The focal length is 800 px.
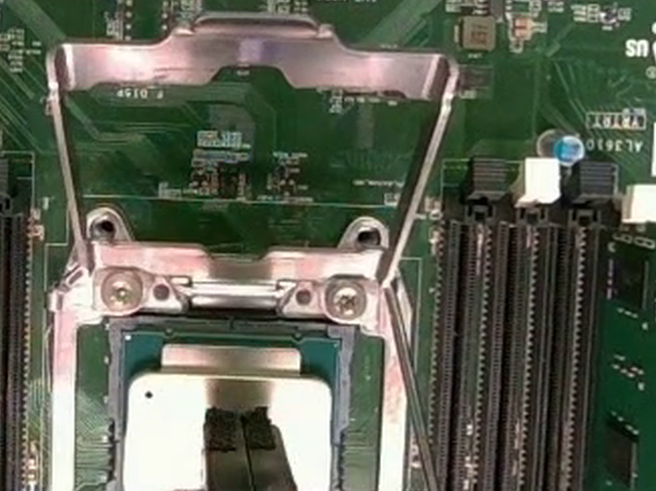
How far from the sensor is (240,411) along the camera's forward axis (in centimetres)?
16.3

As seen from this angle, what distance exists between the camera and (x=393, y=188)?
0.171 meters

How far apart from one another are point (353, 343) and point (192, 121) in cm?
5.8

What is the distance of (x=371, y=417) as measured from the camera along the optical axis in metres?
0.179

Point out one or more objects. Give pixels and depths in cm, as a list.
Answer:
- cpu [164, 429]: 16.2 cm
- socket [121, 397]: 16.6 cm

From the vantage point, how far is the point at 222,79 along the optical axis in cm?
16.5

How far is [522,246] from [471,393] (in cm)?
3.3

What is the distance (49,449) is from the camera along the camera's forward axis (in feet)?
0.559

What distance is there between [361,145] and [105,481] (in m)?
0.090

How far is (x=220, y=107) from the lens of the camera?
6.57 inches

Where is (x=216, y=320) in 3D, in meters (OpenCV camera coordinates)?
(-0.023, 0.016, 0.167)

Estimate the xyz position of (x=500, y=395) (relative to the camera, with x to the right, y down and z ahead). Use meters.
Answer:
(0.036, 0.032, 0.181)

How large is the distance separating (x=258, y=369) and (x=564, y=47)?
94 millimetres

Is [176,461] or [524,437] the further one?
[524,437]

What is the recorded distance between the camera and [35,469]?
170mm

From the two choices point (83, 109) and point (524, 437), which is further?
point (524, 437)

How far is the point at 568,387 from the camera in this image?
0.182 meters
